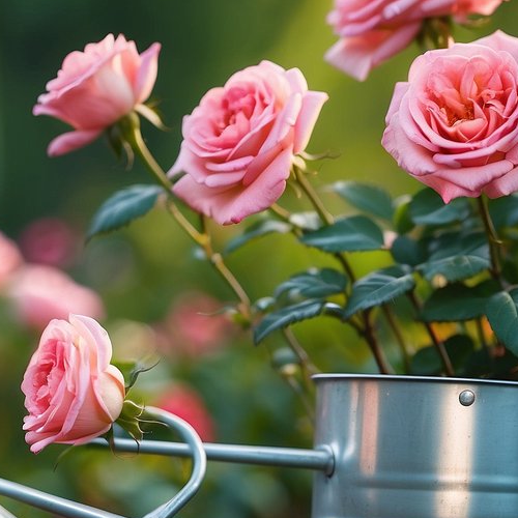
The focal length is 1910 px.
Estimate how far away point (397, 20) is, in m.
1.031
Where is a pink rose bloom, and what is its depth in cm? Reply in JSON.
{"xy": [470, 121], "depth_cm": 90.6}
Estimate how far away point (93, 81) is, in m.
0.986
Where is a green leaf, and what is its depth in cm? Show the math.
Location: (346, 235)
Endpoints: (300, 239), (382, 233)
Span in pixels = sqrt((382 - 300)^2 + (239 - 233)^2) = 82 px
Physical span: about 4.3 cm
Depth = focal length * physical span / span in pixels = 1910 * 4.3 / 82 = 100.2 cm
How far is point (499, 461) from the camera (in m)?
0.947
